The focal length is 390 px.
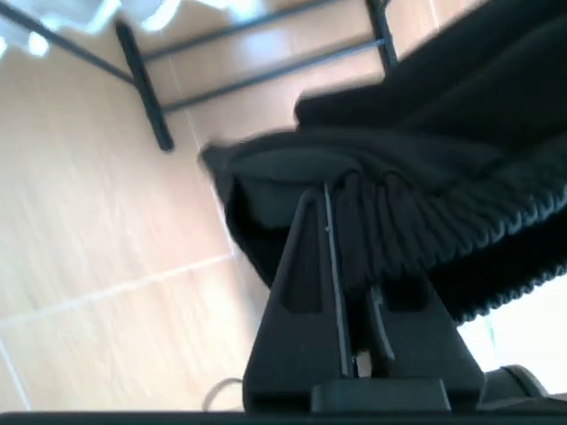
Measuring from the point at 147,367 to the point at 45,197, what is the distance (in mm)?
641

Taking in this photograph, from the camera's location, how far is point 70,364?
4.358 feet

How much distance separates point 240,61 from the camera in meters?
1.201

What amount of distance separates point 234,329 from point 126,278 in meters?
0.388

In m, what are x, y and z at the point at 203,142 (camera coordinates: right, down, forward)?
(-0.247, -0.220, 1.229)

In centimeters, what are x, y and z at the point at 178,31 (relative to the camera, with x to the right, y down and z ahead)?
(-31.6, -55.1, 119.4)

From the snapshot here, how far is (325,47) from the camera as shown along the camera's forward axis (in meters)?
1.189

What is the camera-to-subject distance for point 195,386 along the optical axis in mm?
1336

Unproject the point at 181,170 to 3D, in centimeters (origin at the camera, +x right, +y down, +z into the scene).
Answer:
(-32.0, -13.3, 124.7)

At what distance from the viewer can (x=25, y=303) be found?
1304mm

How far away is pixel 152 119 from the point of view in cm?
120.3

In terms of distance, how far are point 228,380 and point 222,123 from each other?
0.859m

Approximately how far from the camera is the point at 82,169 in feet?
4.109

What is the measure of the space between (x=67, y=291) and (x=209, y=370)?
0.528 m

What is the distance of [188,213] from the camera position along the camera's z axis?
1.263m

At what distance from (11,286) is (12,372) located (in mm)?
297

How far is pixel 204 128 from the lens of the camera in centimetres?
122.9

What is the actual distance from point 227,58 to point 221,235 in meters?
0.551
